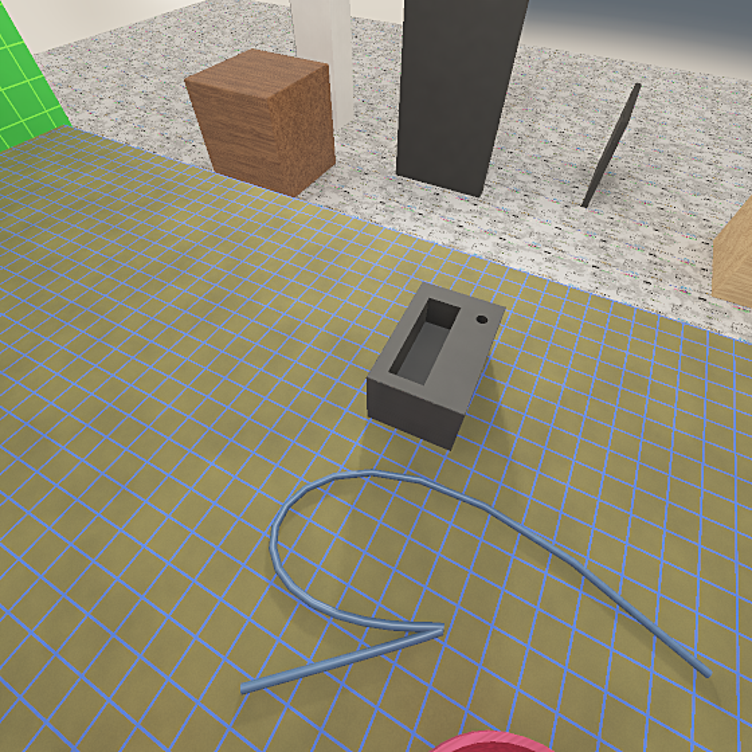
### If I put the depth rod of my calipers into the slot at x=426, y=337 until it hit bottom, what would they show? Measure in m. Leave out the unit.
0.031

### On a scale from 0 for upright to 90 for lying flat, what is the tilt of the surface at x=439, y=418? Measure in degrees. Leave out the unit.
0

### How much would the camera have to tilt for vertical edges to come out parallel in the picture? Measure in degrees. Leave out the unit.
55

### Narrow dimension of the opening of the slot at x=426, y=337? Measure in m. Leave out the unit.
0.029

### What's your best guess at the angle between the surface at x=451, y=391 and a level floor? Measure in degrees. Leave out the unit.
0

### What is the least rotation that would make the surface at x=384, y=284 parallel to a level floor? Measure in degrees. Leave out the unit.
0

